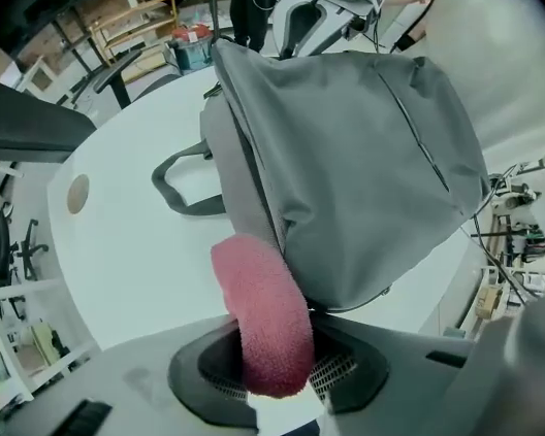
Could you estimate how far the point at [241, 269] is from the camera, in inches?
Around 3.3 in.

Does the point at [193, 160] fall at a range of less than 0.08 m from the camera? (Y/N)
N

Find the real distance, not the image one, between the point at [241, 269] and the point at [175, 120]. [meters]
Around 0.216 m, point to point.

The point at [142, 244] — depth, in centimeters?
Its depth is about 14.8 cm.

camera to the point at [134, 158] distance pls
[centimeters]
15.9 cm from the camera.

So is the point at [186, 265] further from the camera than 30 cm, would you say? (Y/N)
N

